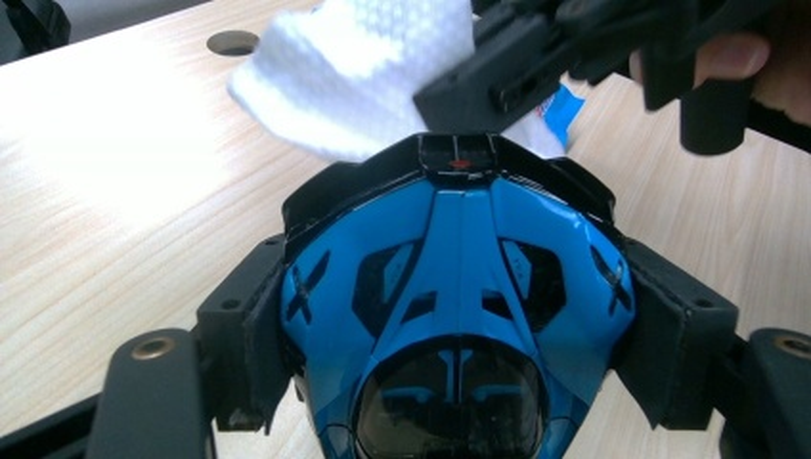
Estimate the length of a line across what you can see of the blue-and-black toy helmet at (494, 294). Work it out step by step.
Actual span ~ 6.0 cm
Edge pixels: (281, 298), (631, 293)
Span in the image = sqrt((631 - 281)**2 + (298 - 293)**2) = 350 px
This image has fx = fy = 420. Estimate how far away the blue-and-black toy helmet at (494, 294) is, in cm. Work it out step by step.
Depth = focal length * actual span / span in the image = 420 * 6.0 / 350 = 7.2 cm
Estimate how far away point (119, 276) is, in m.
0.226
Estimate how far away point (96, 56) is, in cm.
35.0
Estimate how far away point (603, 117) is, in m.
0.391
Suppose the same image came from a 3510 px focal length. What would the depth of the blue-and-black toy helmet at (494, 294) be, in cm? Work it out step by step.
Depth = focal length * actual span / span in the image = 3510 * 6.0 / 350 = 60.2 cm
